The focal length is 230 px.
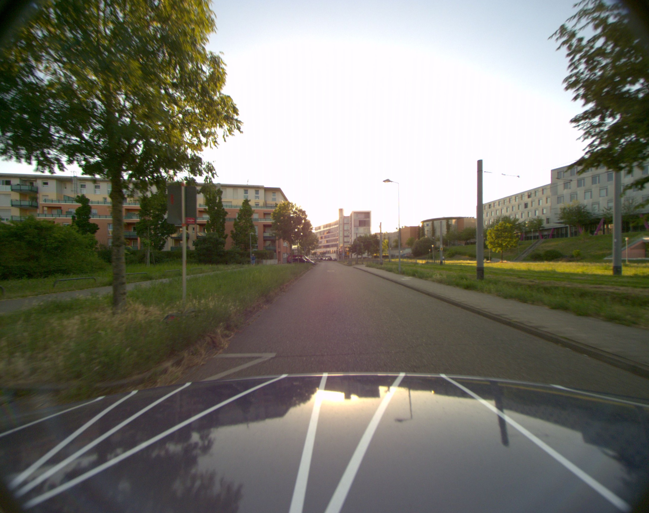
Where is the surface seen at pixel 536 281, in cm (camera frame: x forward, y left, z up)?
(1056, -976, -104)

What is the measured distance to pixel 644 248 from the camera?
160ft

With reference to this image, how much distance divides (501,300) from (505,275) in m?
8.59

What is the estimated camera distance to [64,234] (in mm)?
14213

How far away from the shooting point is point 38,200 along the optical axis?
42985mm

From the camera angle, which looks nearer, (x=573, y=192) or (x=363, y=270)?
(x=363, y=270)

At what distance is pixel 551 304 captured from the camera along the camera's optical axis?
257 inches

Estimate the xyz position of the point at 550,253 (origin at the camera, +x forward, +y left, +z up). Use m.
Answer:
(52.73, -51.94, 1.28)

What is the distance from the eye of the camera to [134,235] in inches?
1683

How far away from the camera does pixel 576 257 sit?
48364 millimetres

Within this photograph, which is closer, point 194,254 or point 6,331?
point 6,331

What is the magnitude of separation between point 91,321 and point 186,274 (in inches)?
511

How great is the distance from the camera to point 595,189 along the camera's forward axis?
201ft

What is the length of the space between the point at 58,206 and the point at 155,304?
5681cm

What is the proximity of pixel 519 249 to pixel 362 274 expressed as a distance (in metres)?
71.8

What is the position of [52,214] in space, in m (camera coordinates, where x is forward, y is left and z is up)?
(42.53, 51.04, 8.31)

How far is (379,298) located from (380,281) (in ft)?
19.9

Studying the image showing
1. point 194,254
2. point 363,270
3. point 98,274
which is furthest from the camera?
point 194,254

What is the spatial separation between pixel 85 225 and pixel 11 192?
21.8 meters

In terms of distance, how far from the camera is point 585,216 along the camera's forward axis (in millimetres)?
59692

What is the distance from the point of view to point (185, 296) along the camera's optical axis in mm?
6974

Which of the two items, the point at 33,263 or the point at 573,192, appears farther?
the point at 573,192

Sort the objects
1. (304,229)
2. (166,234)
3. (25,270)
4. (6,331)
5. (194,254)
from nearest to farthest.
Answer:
(6,331) < (25,270) < (304,229) < (194,254) < (166,234)
